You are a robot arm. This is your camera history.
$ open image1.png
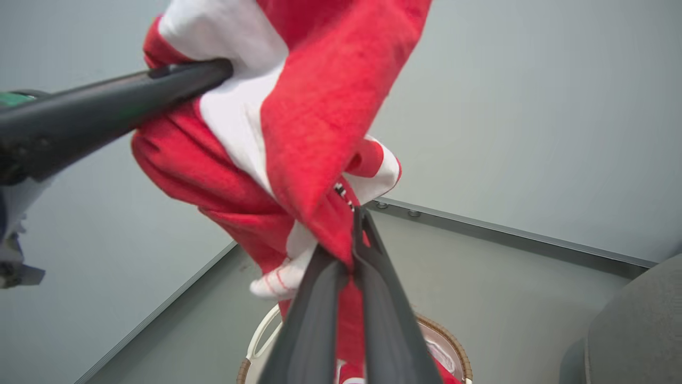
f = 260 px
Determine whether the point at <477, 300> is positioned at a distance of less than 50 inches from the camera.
Yes.
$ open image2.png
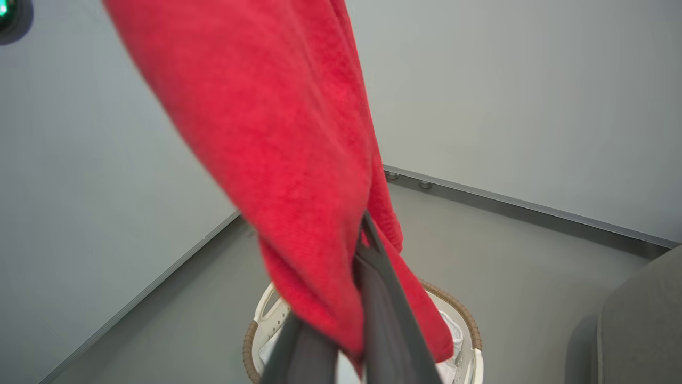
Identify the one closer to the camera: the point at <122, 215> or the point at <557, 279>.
point at <122, 215>
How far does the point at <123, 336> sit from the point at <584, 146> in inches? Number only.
39
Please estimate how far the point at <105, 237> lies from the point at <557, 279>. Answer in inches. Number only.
34
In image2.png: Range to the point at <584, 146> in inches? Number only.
18
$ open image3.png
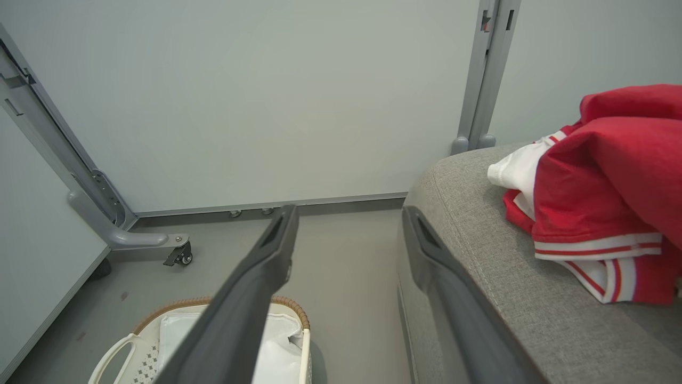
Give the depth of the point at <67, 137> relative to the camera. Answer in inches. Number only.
24
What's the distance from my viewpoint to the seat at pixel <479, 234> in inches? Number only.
10
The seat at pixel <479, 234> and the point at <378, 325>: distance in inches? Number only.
14
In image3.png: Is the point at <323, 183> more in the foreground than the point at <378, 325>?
No.
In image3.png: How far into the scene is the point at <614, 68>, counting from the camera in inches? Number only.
21
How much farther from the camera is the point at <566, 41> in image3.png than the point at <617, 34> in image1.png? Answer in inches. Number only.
6
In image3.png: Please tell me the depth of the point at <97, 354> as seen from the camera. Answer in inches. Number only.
21
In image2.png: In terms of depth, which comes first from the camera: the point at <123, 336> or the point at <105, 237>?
point at <105, 237>
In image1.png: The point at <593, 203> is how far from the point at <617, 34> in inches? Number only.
12
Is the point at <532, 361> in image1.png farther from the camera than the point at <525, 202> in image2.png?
No.
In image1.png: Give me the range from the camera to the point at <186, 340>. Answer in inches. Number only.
22
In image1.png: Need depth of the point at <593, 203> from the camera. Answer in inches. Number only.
20
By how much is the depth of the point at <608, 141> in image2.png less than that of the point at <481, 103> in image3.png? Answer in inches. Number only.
6
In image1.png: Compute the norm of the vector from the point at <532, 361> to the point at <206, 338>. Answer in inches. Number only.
26
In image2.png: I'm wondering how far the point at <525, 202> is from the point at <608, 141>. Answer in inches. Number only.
8
